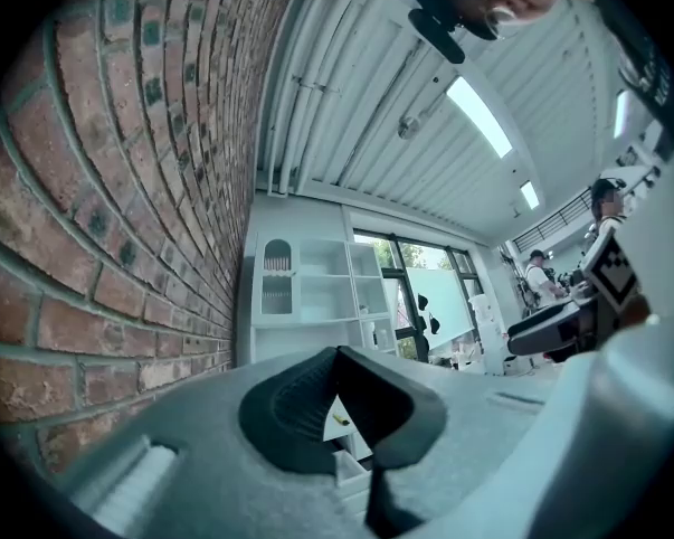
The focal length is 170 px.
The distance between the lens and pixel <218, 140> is 0.39m.
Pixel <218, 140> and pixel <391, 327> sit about 1.42m from each other.
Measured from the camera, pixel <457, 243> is 3.32m away.
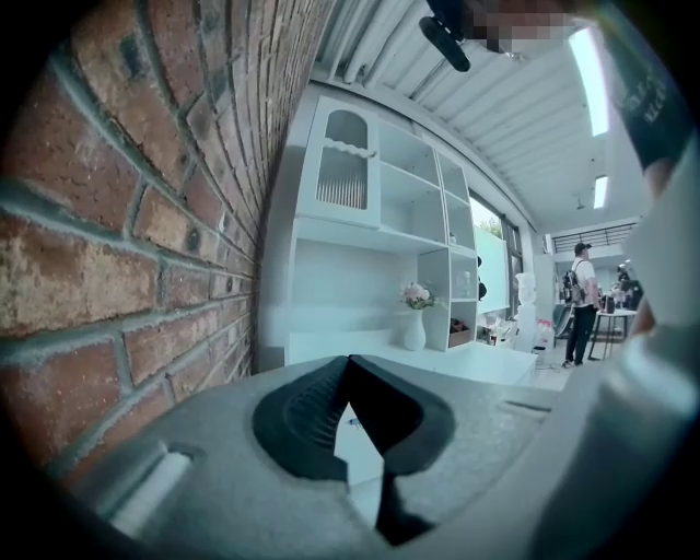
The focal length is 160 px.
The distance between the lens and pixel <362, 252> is 0.91m.
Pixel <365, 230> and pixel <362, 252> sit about 0.31m from each other.
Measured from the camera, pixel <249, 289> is 0.52m away.
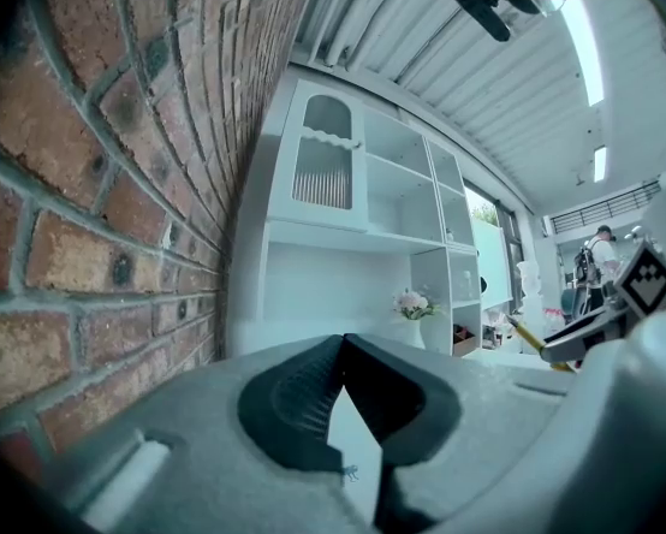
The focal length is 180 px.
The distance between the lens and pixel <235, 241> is 0.70m.
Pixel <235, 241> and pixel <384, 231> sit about 0.70m from each other.
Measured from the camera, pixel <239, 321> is 0.68m away.
